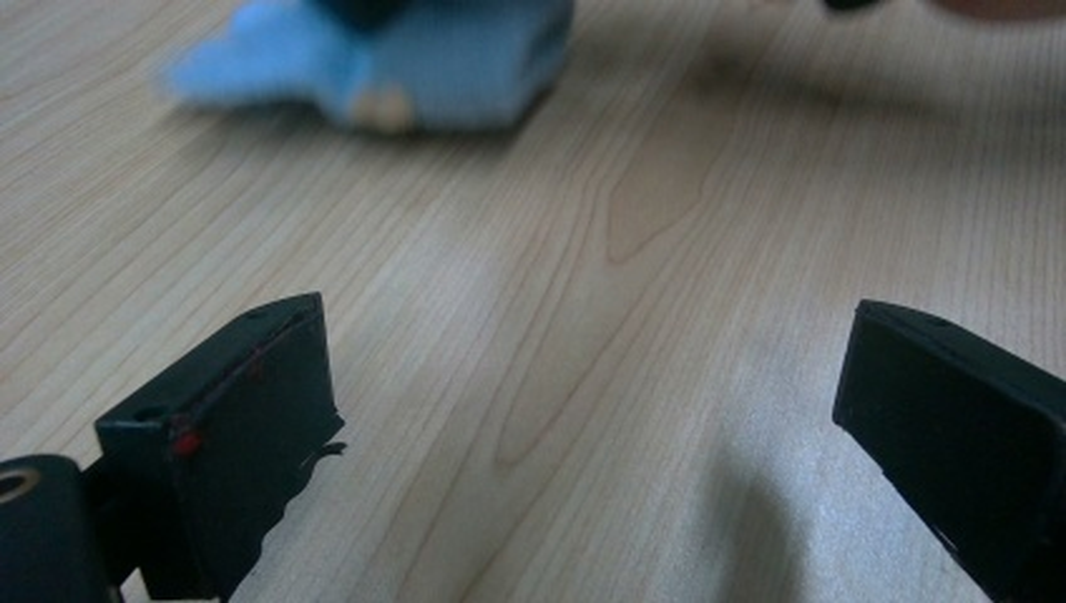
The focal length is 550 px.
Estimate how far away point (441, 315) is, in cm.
13.6
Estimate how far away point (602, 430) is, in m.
0.118
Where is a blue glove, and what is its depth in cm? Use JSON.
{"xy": [416, 64], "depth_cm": 15.7}
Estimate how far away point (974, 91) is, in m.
0.172
